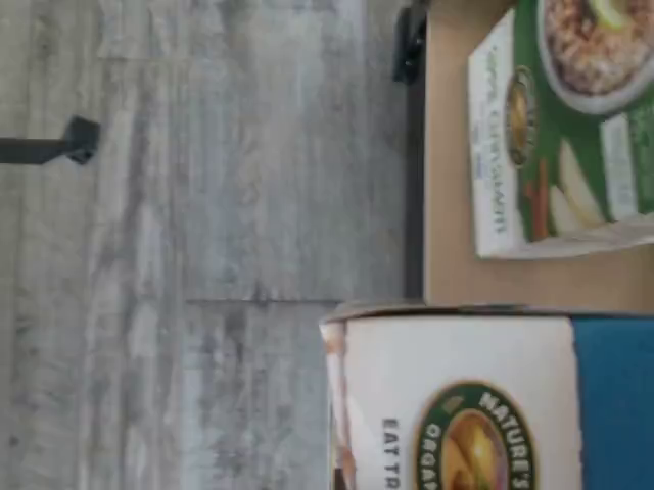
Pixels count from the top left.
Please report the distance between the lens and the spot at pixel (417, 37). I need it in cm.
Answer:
approximately 41.4 centimetres
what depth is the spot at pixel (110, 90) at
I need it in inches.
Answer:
approximately 18.2 inches
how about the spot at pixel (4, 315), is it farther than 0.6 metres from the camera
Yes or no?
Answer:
no
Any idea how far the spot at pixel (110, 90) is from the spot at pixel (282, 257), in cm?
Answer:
approximately 17.8 centimetres
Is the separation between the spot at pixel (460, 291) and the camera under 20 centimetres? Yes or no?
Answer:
no
